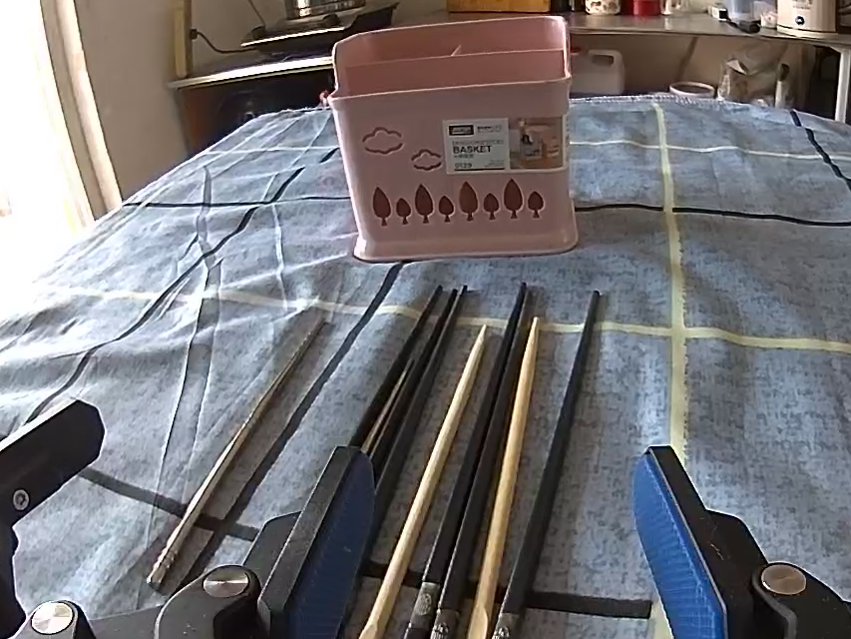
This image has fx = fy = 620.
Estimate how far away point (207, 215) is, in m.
0.491
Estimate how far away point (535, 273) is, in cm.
36.1
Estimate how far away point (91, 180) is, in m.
1.362
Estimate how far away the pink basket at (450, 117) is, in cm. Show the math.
Actual span ≈ 13.8 cm
Opposite edges: (339, 144), (566, 133)
Span in the image = √((566 - 339)² + (144 - 133)²) = 227 px
Distance = focal length × actual span / span in the image = 620 × 13.8 / 227 = 37.7 cm
